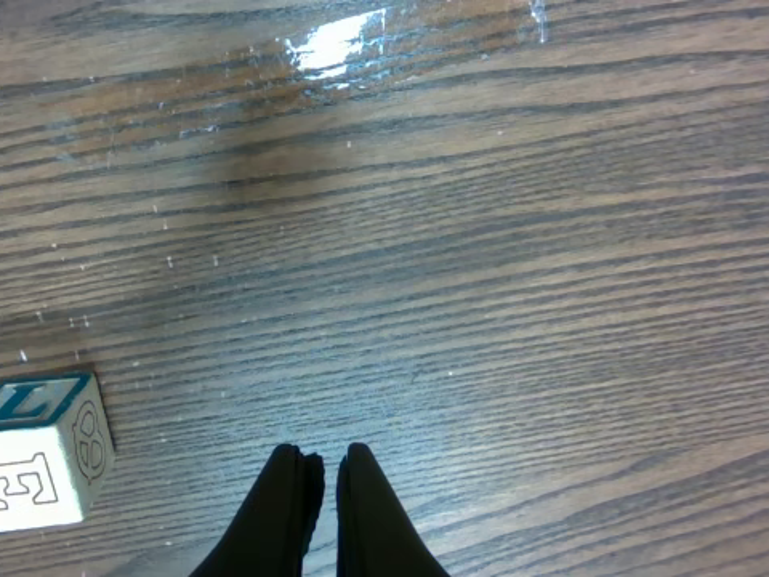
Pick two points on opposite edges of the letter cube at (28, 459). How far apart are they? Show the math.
True size ≈ 4.2 cm
Edges: (19, 378), (37, 526)
Apparent size = √((37 − 19)² + (526 − 378)²) = 149 px
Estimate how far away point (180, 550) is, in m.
0.180
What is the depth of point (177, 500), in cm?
17.3
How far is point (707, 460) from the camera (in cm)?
17.9
